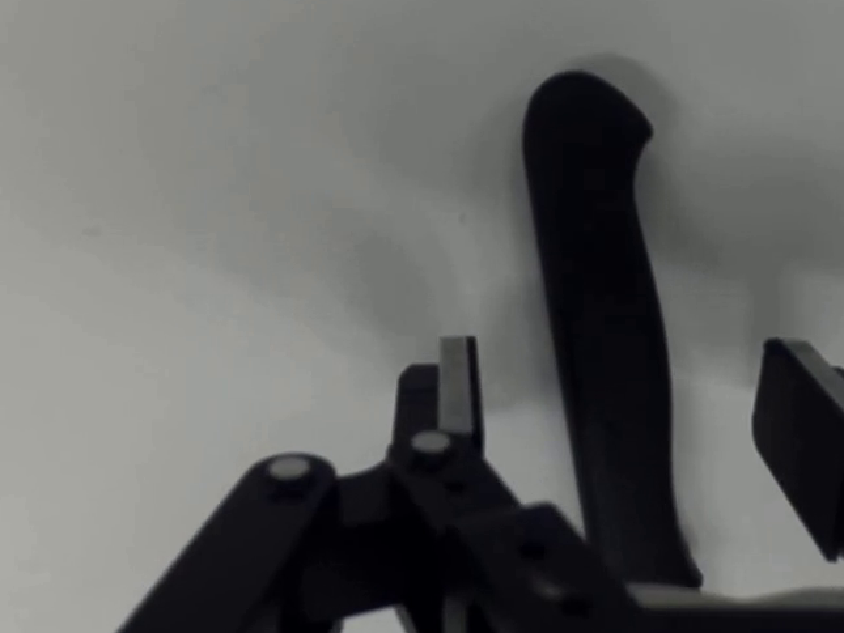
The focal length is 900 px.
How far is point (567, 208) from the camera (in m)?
0.168
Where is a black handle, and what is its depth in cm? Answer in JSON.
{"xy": [582, 128], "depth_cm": 16.7}
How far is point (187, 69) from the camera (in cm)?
16.8
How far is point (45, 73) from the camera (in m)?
0.166
